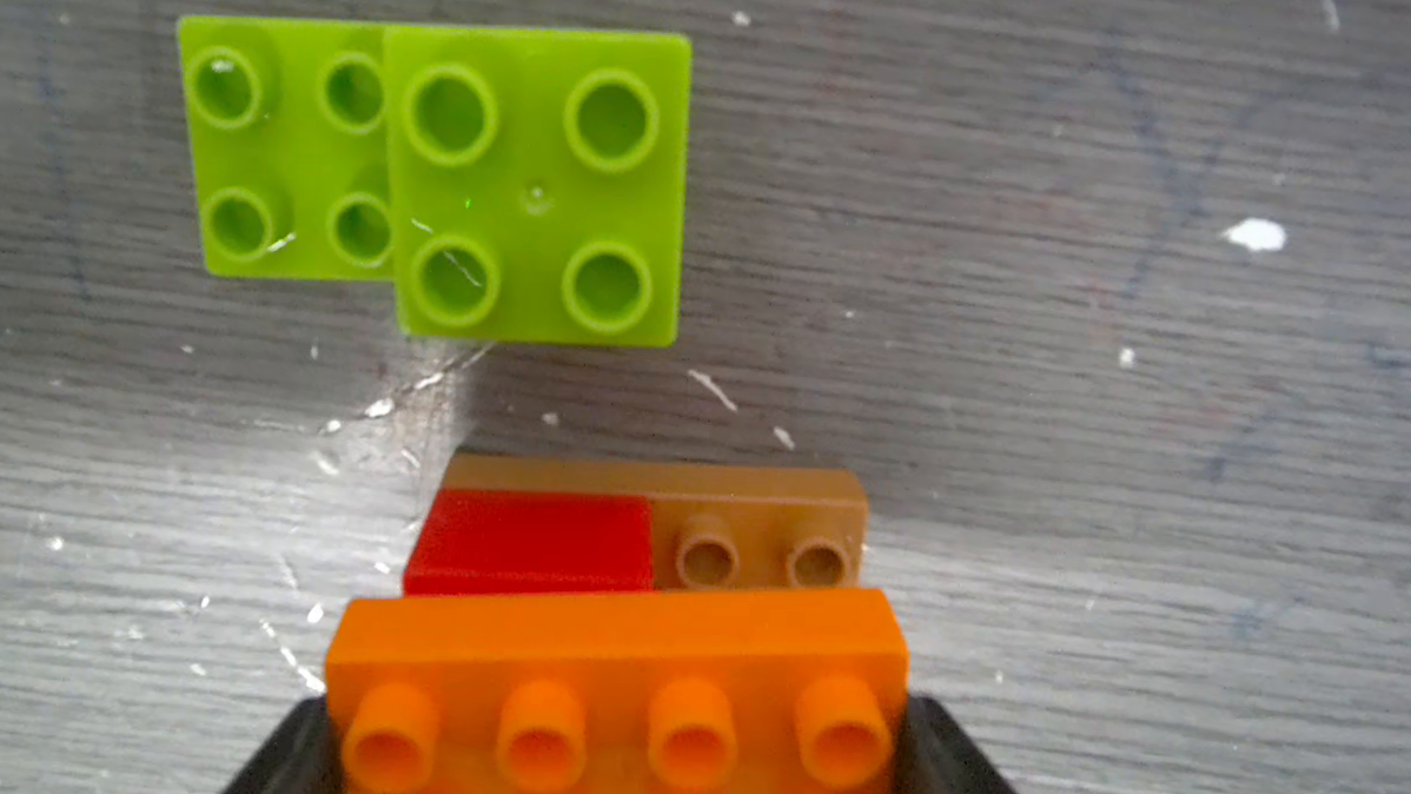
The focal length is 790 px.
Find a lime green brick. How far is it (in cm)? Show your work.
Position in the image: (536, 124)
Edge pixels: (389, 180), (684, 191)
Size in the image = sqrt((684 - 389)**2 + (191 - 180)**2) = 295 px
True size ~ 3.0 cm
Distance = focal length * true size / size in the image = 790 * 3.0 / 295 = 8.0 cm
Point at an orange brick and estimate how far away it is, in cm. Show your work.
Position in the image: (575, 738)
Edge pixels: (343, 754), (893, 743)
Size in the image = sqrt((893 - 343)**2 + (754 - 743)**2) = 550 px
True size ~ 5.6 cm
Distance = focal length * true size / size in the image = 790 * 5.6 / 550 = 8.0 cm
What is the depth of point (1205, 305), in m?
0.111
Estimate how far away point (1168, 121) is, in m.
0.104
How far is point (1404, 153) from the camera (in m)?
0.104
